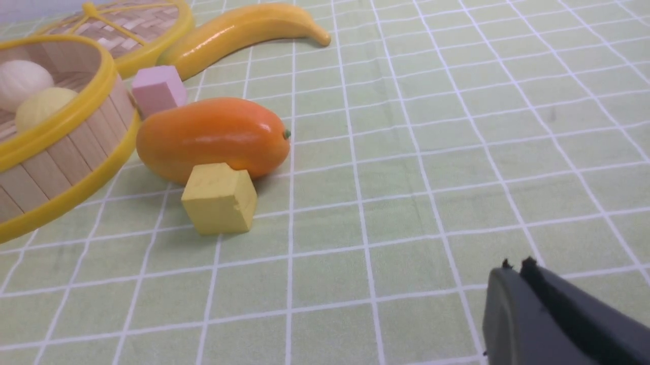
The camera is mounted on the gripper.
i need the depth for pixel <90, 97>
Answer: The camera is 34.4 cm from pixel <90, 97>.
i need the depth for pixel <243, 71>
Answer: The camera is 48.0 cm from pixel <243, 71>.
i need the depth for pixel <202, 55>
Answer: The camera is 48.6 cm from pixel <202, 55>.
i need the depth for pixel <615, 191>
Answer: The camera is 29.9 cm from pixel <615, 191>.
i need the depth for pixel <480, 150>
Answer: The camera is 34.4 cm from pixel <480, 150>.
